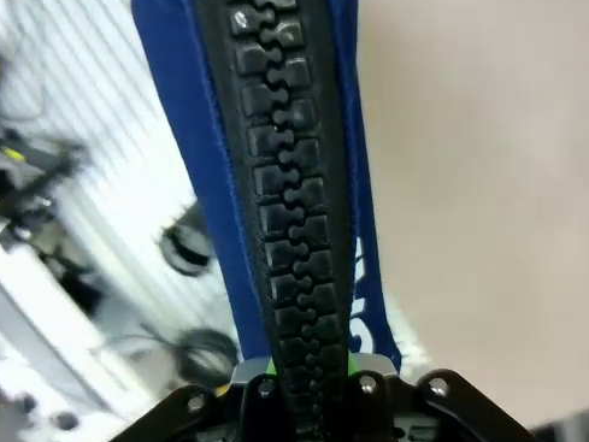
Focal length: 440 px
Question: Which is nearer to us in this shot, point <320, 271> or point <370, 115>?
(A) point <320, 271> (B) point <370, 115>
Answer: (A) point <320, 271>

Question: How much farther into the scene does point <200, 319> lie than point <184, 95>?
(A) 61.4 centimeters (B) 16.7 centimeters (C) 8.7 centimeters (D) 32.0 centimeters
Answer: (A) 61.4 centimeters

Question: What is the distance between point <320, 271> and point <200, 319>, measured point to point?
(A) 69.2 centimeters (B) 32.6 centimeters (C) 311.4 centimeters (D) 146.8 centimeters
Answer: (A) 69.2 centimeters

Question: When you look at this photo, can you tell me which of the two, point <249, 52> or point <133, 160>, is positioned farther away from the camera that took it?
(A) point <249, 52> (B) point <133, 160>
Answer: (B) point <133, 160>

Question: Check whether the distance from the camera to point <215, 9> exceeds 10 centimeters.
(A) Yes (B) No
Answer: (B) No

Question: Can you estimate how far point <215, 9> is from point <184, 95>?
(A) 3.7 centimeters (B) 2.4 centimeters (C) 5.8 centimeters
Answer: (C) 5.8 centimeters

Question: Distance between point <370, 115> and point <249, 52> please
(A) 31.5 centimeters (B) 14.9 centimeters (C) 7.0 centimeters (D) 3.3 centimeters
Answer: (A) 31.5 centimeters

